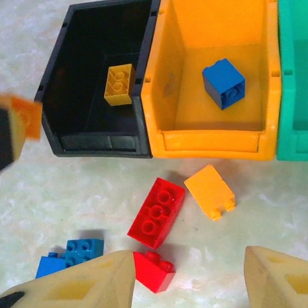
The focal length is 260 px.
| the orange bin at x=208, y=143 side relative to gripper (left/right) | right |
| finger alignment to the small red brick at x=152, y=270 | left 1.1 inches / down 4.3 inches |
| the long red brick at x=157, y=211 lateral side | left |
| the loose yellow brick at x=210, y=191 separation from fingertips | 5.8 inches |
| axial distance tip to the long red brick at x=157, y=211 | 5.7 inches |
